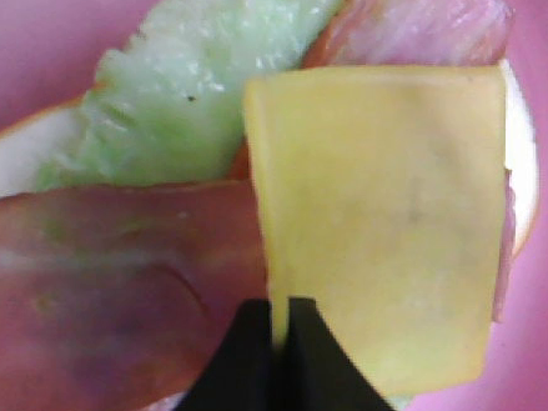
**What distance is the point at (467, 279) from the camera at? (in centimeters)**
14.6

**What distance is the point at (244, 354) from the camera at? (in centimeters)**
9.5

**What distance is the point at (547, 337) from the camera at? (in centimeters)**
18.5

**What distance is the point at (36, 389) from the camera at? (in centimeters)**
10.9

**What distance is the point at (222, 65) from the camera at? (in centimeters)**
12.5

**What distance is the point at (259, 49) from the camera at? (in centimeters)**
12.9

